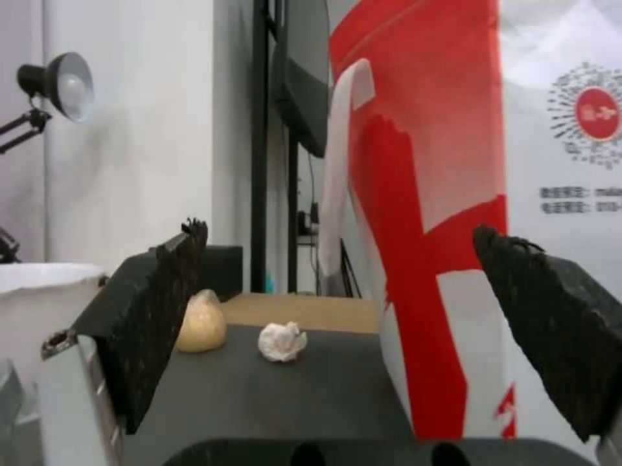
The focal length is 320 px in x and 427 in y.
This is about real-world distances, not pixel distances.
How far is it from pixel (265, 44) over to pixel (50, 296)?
0.803 m
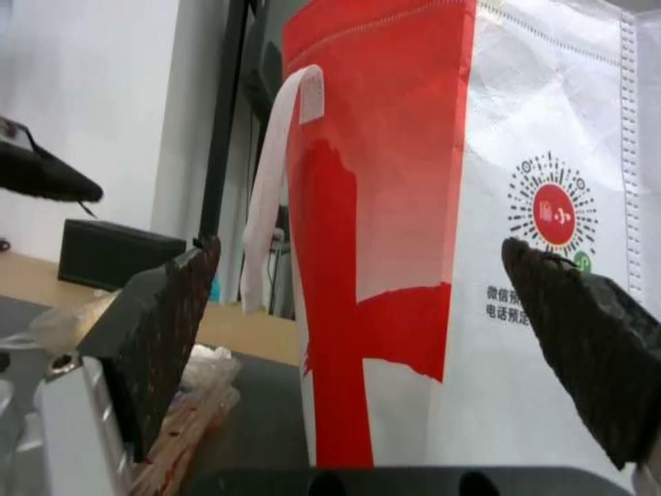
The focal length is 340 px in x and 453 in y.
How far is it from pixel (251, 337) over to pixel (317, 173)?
0.471 m
